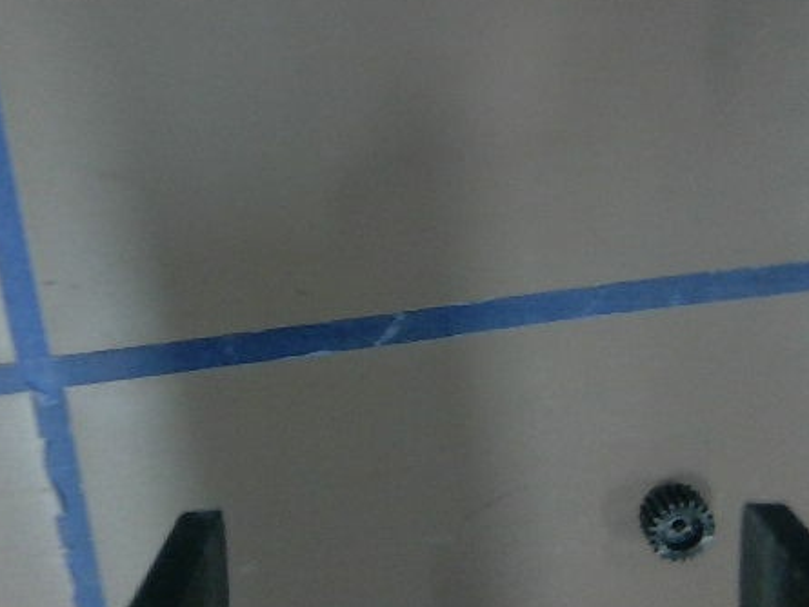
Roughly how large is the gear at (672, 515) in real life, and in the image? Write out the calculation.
Real size ≈ 2.6 cm
Endpoints: (656, 487), (695, 552)
Apparent size = √((695 − 656)² + (552 − 487)²) = 76 px
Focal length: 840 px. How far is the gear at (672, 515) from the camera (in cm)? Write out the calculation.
Depth = focal length × real size / apparent size = 840 × 2.6 / 76 = 28.7 cm
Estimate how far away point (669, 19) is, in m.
0.24
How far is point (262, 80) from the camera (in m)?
0.24
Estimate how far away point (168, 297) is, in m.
0.25
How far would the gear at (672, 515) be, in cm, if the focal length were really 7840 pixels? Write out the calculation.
Depth = focal length × real size / apparent size = 7840 × 2.6 / 76 = 268.2 cm
